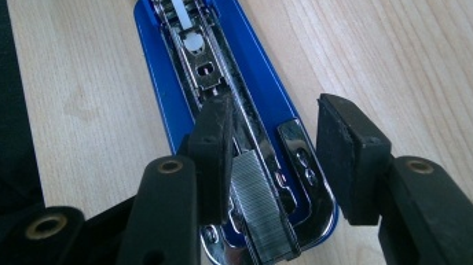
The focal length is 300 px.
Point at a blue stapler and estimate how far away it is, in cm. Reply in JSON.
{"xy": [206, 59], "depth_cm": 11.2}
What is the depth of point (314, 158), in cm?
11.5
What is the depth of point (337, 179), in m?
0.082
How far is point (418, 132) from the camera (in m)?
0.131
